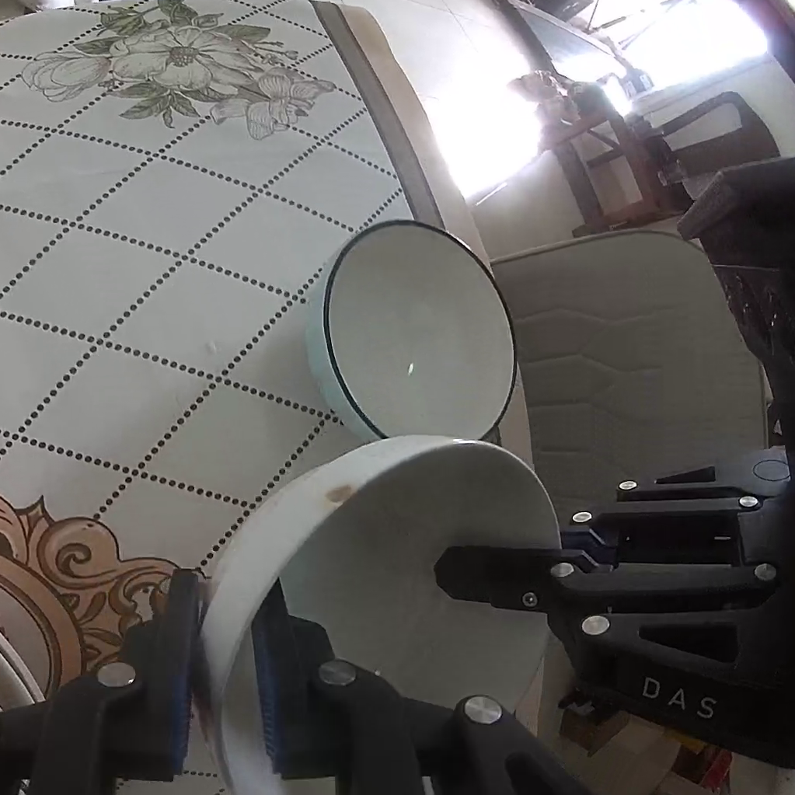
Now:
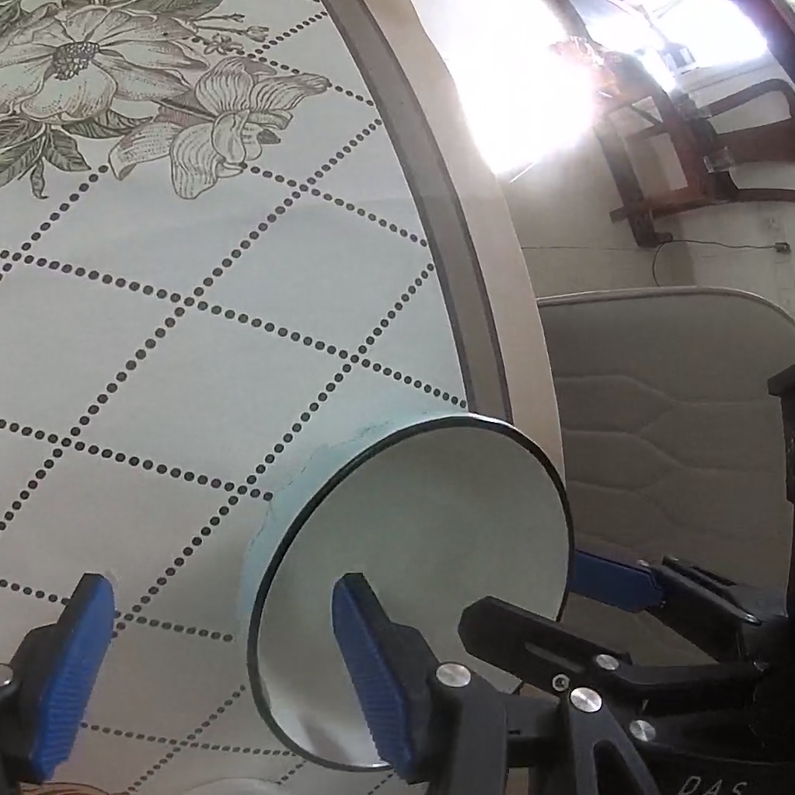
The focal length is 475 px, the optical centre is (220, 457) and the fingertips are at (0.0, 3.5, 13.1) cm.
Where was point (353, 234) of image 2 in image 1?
[353, 167]
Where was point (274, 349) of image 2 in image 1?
[311, 222]
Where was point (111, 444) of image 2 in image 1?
[214, 261]
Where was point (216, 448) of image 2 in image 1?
[278, 270]
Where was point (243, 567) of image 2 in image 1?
[307, 350]
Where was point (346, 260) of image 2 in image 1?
[350, 180]
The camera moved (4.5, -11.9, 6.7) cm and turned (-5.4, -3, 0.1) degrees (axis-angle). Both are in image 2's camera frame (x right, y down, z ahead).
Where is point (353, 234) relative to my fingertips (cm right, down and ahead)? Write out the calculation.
Match in image 1: (353, 167)
Lens distortion: too large to triangulate
Depth ~ 15.8 cm
Right of the camera ~ 4.9 cm
Down from the camera ~ -8.3 cm
Offset = (right, down, depth) - fingertips = (4.9, -8.3, 15.8) - (0.0, 3.5, 13.1) = (4.9, -11.8, 2.7) cm
Between the fingers? no
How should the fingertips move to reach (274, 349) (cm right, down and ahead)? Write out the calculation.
Match in image 1: (311, 222)
Lens distortion: too large to triangulate
Depth ~ 16.0 cm
Right of the camera = (x - centre x) * depth / focal length = (274 - 220) * 16.0 / 475 = 1.8 cm
Down from the camera = (y - centre y) * depth / focal length = (349 - 457) * 16.0 / 475 = -3.6 cm
Offset = (right, down, depth) - fingertips = (1.8, -3.6, 16.0) - (0.0, 3.5, 13.1) = (1.8, -7.1, 2.9) cm
Between the fingers? no
